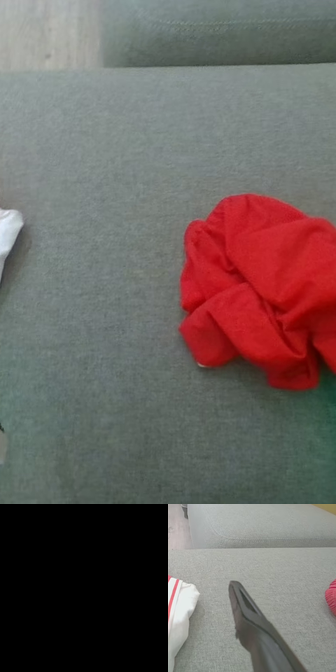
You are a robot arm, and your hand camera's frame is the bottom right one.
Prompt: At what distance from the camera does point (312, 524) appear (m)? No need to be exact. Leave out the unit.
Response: 0.75

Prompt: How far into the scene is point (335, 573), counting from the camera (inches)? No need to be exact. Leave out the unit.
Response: 16

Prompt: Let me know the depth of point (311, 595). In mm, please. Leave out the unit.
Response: 327

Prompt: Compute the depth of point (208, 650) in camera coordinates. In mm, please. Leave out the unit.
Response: 215

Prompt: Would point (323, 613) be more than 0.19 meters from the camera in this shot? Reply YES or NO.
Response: YES

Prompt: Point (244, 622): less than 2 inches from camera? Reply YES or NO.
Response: NO

